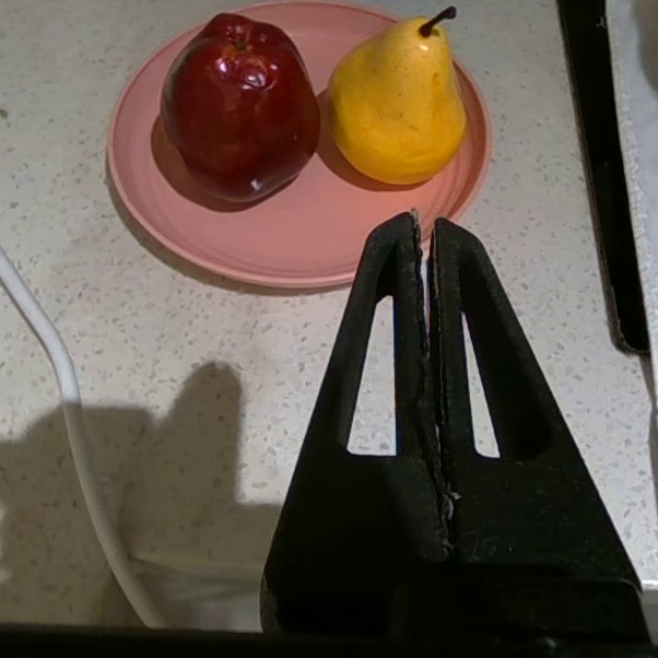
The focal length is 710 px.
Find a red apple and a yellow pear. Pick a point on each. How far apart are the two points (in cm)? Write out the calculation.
Red apple: pixel (239, 113), depth: about 29.0 cm
Yellow pear: pixel (395, 93), depth: about 31.3 cm
Difference across the image: about 6.7 cm
Depth difference = 31.3 - 29.0 = 2.3 cm
Distance = sqrt(difference across the image^2 + depth difference^2) = sqrt(6.7^2 + 2.3^2) = 7.1 cm
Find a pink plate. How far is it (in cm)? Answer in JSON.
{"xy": [283, 241], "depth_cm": 33.4}
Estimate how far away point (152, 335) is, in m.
0.310
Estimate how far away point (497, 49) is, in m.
0.411
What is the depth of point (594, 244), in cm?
34.1
